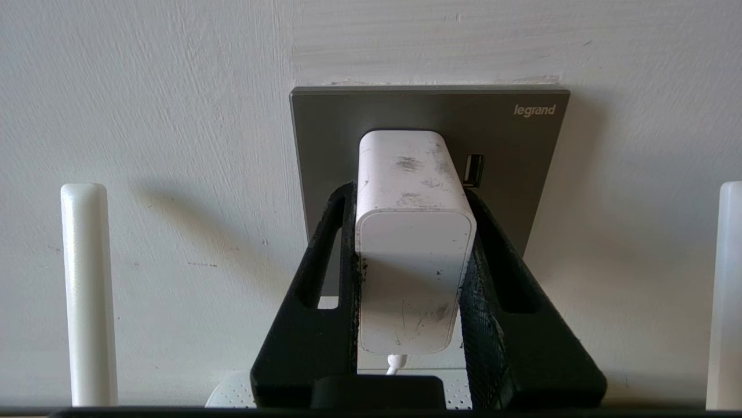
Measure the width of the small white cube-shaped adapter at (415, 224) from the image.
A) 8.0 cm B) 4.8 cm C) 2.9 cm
C
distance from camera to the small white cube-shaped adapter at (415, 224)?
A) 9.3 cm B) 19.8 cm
A
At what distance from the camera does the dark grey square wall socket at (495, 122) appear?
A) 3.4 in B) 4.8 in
B
